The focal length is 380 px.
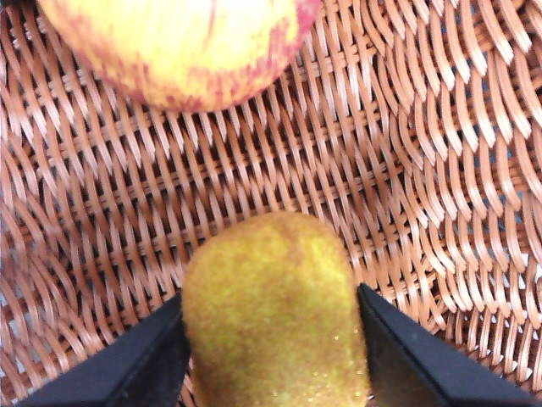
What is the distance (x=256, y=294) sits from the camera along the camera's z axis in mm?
94

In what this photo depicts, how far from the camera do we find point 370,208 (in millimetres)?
148

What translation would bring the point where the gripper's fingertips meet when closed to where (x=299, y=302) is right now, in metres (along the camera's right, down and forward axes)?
(0.004, -0.006, -0.029)

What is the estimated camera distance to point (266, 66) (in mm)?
96

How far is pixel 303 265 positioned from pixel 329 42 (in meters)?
0.089

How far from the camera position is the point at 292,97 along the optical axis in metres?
0.144

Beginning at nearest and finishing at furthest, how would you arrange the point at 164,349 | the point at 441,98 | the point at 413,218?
1. the point at 164,349
2. the point at 441,98
3. the point at 413,218

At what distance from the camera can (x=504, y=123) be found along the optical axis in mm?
110

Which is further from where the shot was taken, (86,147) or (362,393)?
(86,147)

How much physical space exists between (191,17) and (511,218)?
10.4cm

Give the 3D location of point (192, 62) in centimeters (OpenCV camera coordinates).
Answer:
(-1.9, -3.1, 8.6)

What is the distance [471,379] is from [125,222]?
0.386 feet

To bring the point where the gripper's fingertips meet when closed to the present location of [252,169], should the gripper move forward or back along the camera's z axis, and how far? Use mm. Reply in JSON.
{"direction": "forward", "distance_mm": 21}

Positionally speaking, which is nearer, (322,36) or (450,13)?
(450,13)

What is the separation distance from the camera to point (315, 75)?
0.472 feet

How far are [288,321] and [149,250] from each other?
7.1cm

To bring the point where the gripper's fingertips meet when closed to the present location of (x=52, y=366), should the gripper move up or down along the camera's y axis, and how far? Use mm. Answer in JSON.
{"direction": "down", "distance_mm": 24}

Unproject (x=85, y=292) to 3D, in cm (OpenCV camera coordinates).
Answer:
(-7.0, 3.2, 14.1)

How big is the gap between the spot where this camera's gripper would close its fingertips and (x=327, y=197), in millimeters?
43

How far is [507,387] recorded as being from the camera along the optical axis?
0.227 feet

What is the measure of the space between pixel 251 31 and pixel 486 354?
13.3 cm

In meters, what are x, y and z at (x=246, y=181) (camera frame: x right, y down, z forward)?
(-0.012, -0.009, 0.143)

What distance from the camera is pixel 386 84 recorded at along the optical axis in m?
0.142

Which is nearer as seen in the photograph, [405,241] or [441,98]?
[441,98]

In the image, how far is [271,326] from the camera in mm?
92

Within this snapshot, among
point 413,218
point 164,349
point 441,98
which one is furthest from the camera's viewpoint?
point 413,218

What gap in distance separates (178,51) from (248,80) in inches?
0.78
